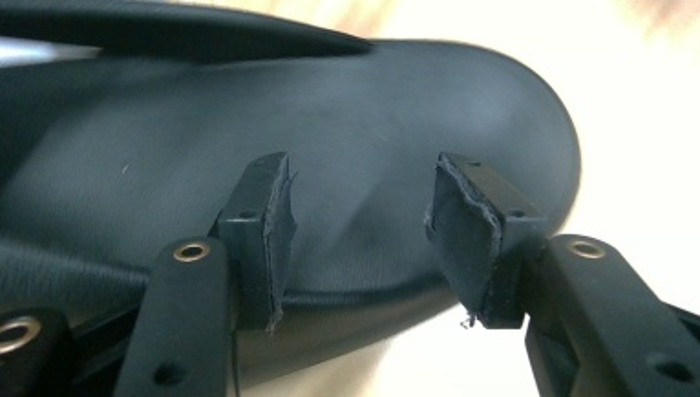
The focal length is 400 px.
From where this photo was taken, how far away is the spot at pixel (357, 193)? about 5.4 inches
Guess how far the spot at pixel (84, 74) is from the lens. about 5.3 inches
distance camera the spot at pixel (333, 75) about 6.2 inches
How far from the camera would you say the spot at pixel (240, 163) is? about 5.3 inches
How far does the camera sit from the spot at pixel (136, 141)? about 5.2 inches
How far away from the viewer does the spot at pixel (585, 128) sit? about 6.7 inches
